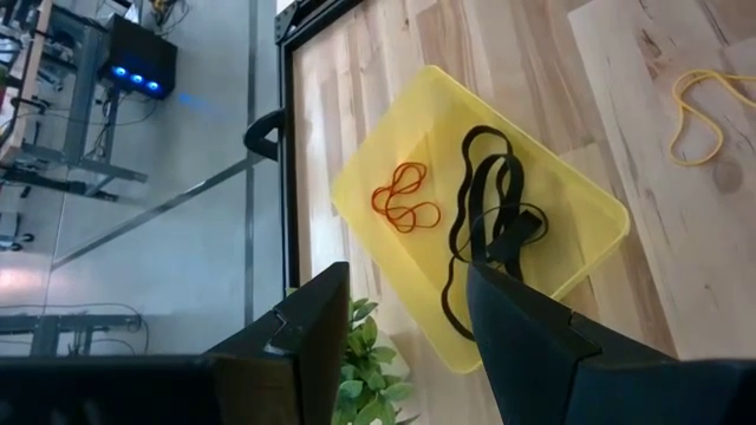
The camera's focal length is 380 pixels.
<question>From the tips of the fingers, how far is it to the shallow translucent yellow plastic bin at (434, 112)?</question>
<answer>Distance is 0.361 meters.</answer>
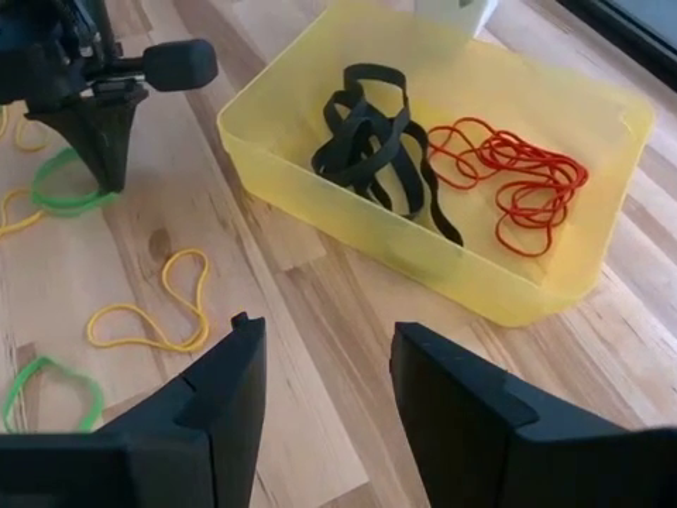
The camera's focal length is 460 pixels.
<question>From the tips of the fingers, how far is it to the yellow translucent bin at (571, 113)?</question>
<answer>Distance is 0.369 meters.</answer>
